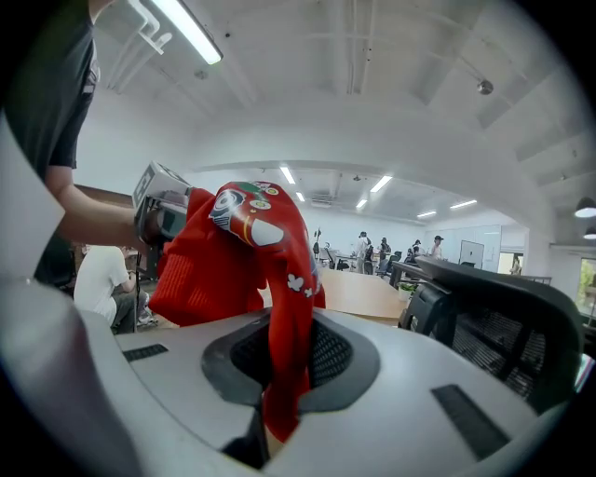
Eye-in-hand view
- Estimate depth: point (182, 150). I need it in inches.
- 85.0 inches
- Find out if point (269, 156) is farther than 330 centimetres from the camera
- no
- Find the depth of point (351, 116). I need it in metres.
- 1.623 metres
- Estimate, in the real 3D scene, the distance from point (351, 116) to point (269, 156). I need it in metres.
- 1.366 metres
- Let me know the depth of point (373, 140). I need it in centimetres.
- 160.3 centimetres
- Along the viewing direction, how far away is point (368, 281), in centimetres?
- 152.4 centimetres
